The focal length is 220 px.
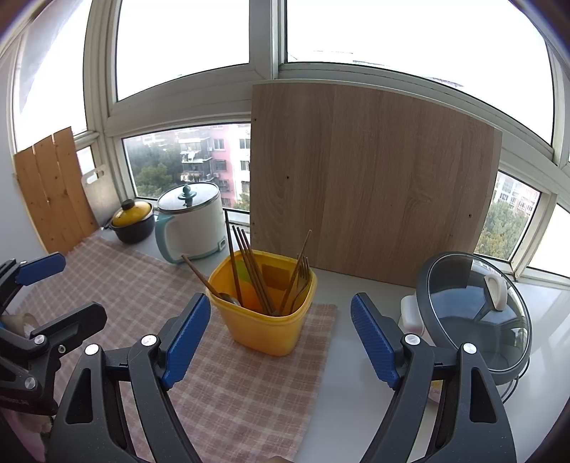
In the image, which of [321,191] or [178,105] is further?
[178,105]

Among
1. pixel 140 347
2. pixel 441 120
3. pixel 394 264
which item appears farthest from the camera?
pixel 394 264

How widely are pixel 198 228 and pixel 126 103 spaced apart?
1.850 feet

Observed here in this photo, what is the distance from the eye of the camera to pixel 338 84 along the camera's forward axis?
0.33 m

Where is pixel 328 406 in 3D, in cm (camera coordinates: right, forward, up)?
(7.4, 25.8, -26.2)

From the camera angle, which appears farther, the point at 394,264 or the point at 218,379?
the point at 394,264

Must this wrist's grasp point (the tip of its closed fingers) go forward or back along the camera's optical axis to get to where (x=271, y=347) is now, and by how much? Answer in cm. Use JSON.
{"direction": "forward", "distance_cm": 18.0}

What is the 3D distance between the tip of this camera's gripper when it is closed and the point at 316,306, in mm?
317

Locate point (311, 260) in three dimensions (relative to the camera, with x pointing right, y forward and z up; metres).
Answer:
(0.072, 0.517, -0.057)

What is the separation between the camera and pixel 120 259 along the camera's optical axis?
0.53m

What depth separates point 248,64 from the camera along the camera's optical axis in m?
0.38

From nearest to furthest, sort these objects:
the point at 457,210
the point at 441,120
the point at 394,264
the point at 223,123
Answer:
the point at 441,120
the point at 457,210
the point at 394,264
the point at 223,123

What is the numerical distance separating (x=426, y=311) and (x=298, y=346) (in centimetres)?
22.3

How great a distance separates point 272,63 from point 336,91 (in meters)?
0.16

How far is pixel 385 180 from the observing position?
0.38m

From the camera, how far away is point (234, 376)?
30.1 cm

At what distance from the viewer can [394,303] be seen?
42.0 cm

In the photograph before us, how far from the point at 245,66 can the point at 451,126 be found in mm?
453

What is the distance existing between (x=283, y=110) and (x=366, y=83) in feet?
0.65

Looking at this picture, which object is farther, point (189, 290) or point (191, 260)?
point (191, 260)

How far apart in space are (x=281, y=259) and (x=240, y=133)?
39.5 cm

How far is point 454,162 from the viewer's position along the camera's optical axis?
1.020 ft

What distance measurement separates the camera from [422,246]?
0.41 metres

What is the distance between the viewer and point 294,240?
1.668ft

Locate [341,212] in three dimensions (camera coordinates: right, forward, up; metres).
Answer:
(0.126, 0.441, 0.051)

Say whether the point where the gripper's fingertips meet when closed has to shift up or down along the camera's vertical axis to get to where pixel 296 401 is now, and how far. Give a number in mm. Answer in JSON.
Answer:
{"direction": "down", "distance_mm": 217}

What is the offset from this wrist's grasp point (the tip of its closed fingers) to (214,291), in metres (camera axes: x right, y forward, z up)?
(-0.092, 0.156, -0.038)
